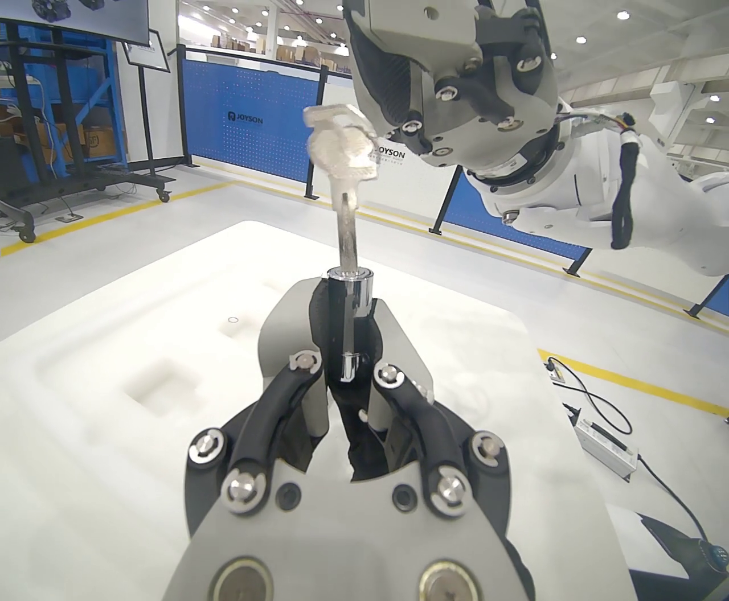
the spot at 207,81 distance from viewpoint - 2.6 m
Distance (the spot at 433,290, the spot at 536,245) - 2.8 m
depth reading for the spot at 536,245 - 2.7 m
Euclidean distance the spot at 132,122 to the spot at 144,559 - 3.3 m
